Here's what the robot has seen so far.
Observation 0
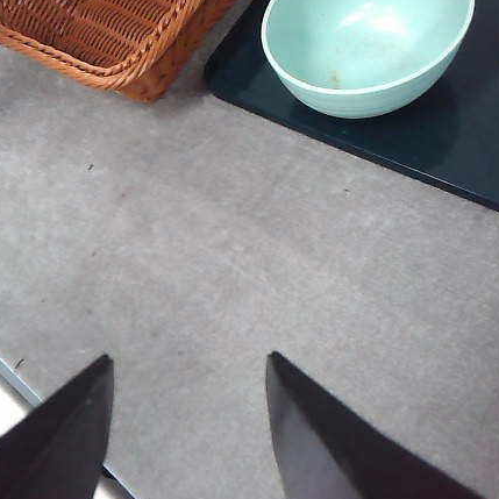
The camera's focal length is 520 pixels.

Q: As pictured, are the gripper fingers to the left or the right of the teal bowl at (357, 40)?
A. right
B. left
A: B.
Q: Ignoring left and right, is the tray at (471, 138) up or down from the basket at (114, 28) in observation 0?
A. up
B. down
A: B.
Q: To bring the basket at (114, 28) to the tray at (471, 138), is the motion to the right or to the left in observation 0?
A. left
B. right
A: B.
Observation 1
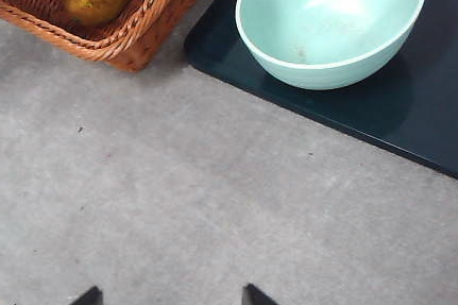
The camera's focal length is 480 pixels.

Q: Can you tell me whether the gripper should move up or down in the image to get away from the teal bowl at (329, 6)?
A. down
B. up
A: A.
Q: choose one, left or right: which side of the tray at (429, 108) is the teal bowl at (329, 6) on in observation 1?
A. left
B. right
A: A.
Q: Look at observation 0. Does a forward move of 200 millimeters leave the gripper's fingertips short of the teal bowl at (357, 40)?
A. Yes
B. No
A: A.
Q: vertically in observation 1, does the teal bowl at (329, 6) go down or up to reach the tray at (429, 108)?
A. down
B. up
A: A.
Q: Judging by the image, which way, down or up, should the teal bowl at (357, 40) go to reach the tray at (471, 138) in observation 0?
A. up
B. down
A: B.
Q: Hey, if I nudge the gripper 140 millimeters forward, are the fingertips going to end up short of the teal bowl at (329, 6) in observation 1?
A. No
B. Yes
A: B.
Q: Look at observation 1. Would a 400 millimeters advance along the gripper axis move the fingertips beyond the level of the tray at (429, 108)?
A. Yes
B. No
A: A.
